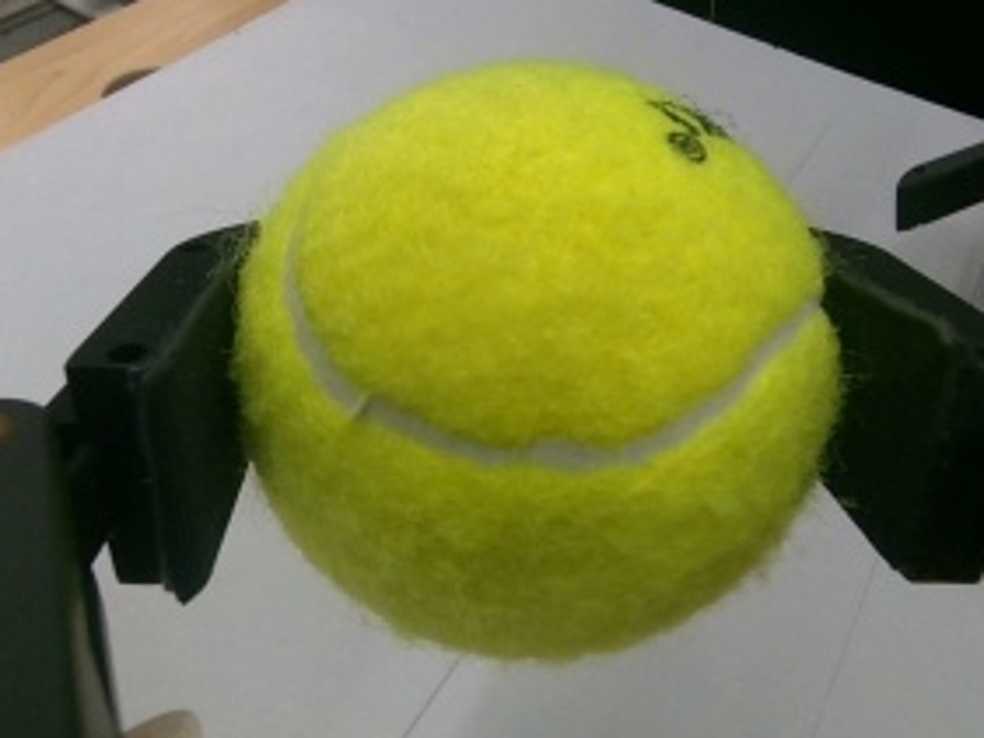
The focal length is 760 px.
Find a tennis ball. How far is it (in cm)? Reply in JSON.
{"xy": [534, 365], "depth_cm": 7.4}
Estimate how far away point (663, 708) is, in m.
0.21
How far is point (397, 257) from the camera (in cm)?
7.7
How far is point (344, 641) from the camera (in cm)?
21.9
